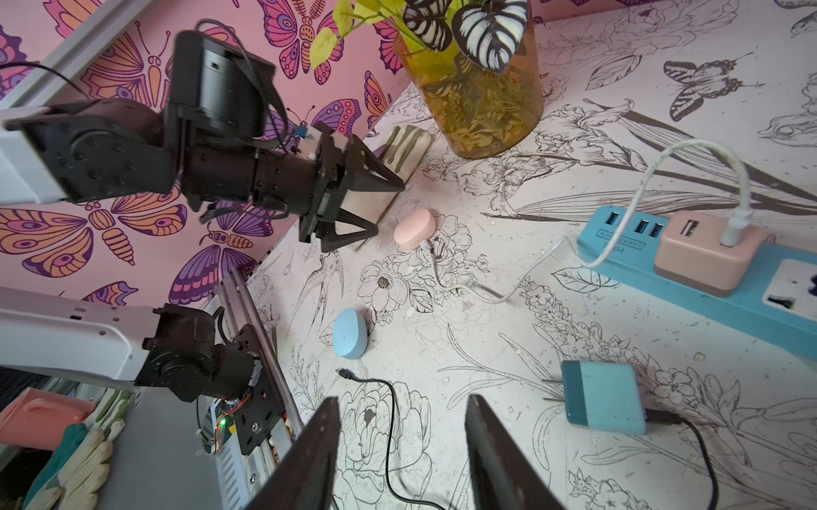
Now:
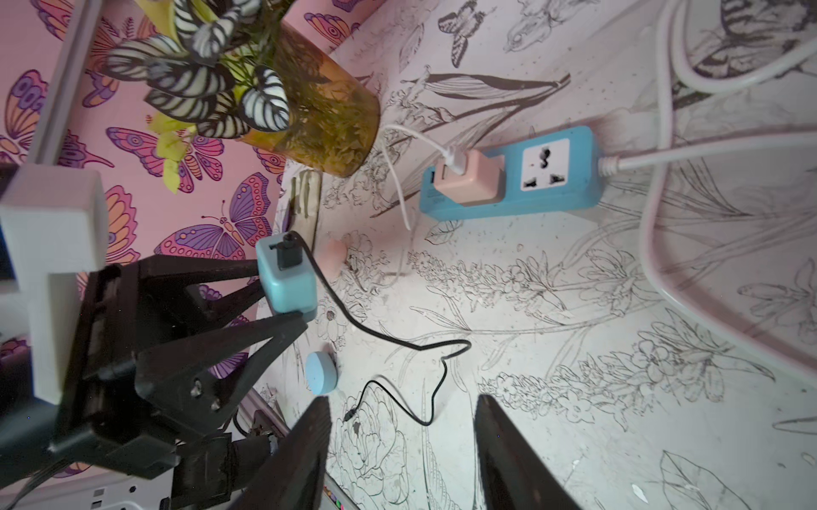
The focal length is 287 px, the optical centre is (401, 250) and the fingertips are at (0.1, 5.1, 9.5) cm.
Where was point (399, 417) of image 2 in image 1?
[435, 440]
